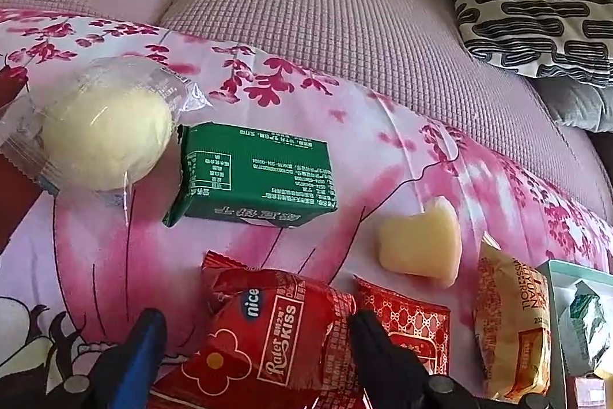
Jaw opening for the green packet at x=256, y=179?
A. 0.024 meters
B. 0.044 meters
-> B.
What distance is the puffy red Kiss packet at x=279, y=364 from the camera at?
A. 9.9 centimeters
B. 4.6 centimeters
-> A.
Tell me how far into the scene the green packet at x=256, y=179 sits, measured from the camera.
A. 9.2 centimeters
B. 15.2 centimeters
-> B.
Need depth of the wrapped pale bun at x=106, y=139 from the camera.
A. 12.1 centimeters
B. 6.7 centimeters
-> A.
